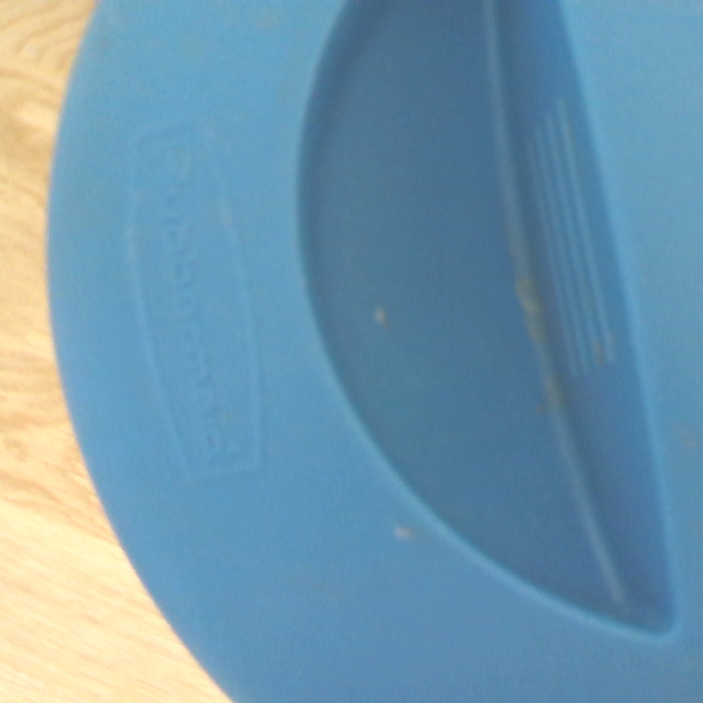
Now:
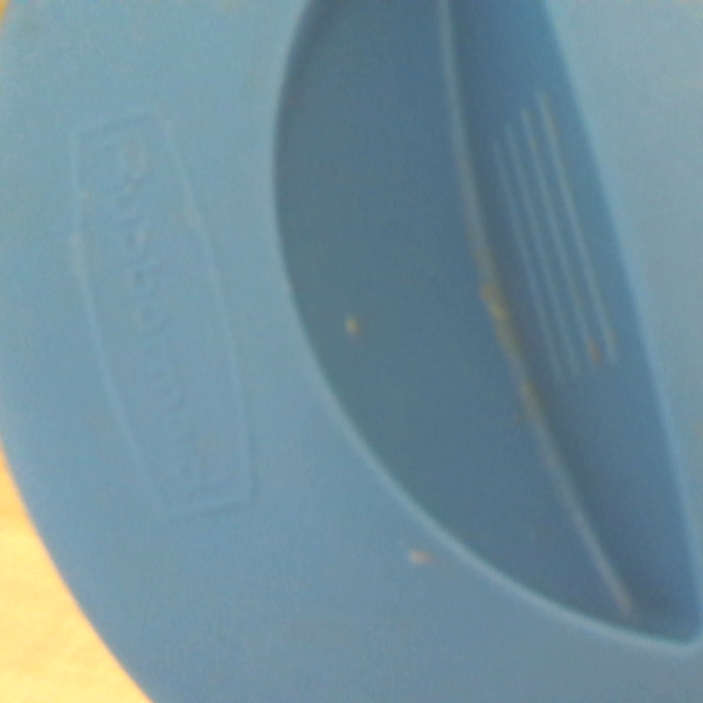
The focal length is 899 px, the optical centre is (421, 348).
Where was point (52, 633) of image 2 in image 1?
out of view
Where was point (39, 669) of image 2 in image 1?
out of view
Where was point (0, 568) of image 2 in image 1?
out of view
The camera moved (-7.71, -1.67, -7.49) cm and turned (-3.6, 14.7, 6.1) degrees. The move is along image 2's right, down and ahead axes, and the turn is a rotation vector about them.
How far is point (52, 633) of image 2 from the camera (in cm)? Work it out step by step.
Same point in image 1: out of view, so can't triangulate
Estimated depth ≈ 35.2 cm
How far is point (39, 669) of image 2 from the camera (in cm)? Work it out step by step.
Same point in image 1: out of view, so can't triangulate
Estimated depth ≈ 35.1 cm
